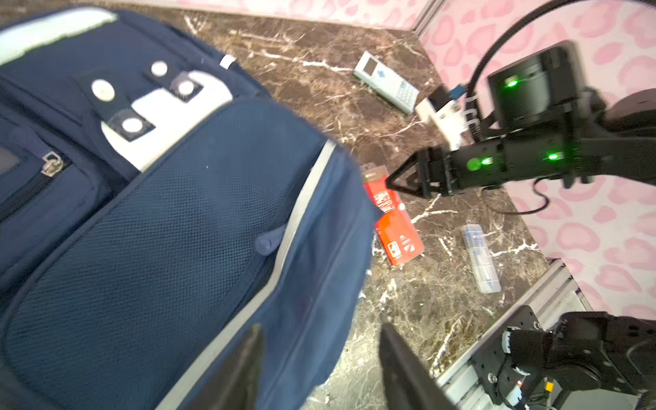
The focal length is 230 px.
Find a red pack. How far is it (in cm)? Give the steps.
Pixel: (395, 228)
Edge pixels: (368, 168), (409, 259)
Apparent size = sqrt((409 - 368)^2 + (259 - 168)^2) = 100 px
Real size ≈ 17.3 cm
Distance from the camera = focal length * real size / apparent size = 230 * 17.3 / 100 = 39.8 cm
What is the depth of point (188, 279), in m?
0.178
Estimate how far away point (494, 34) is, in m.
0.591
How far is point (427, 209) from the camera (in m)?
0.466
